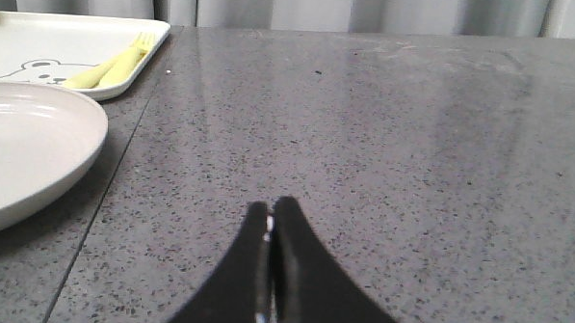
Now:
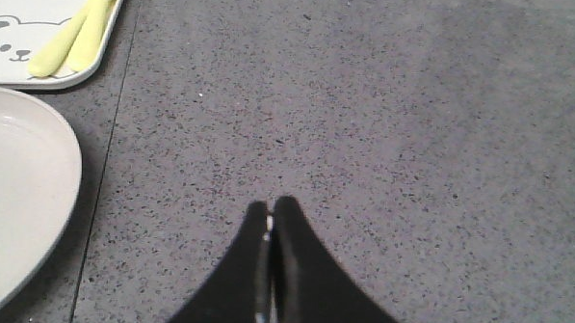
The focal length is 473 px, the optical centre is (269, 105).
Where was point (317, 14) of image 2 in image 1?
[327, 71]
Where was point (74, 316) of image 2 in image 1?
[84, 245]
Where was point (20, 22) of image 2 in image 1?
[60, 63]
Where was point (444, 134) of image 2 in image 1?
[453, 144]
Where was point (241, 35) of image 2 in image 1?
[258, 79]
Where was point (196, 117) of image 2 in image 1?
[214, 124]
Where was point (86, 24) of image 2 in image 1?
[119, 62]
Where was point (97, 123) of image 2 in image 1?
[122, 124]
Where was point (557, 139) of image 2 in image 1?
[565, 152]
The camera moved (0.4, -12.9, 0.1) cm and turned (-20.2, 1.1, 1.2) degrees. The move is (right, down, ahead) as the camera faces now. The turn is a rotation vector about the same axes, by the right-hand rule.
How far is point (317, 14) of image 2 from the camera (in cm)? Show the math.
Match in image 1: (327, 71)
Lens distortion: small
Without the rotation = (327, 71) rotated by (20.2, -1.1, -1.2) degrees = (320, -110)
Shift in y = -110 - 14 = -124 px
Pixels from centre = -110 - 105 = -215 px
Depth = (focal length * move down - pixels from centre * move ahead) / shift = (473 * (-12.9) - (-215) * 0.1) / (-124) = (-6101.7 - (-21.5)) / (-124) = -6080.2 / (-124) = 49.0 cm
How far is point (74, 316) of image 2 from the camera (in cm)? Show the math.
Match in image 1: (84, 245)
Lens distortion: small
Without the rotation = (84, 245) rotated by (20.2, -1.1, -1.2) degrees = (82, 78)
Shift in y = 78 - 316 = -238 px
Pixels from centre = 78 - 105 = -27 px
Depth = (focal length * move down - pixels from centre * move ahead) / shift = (473 * (-12.9) - (-27) * 0.1) / (-238) = (-6101.7 - (-2.7)) / (-238) = -6099 / (-238) = 25.6 cm
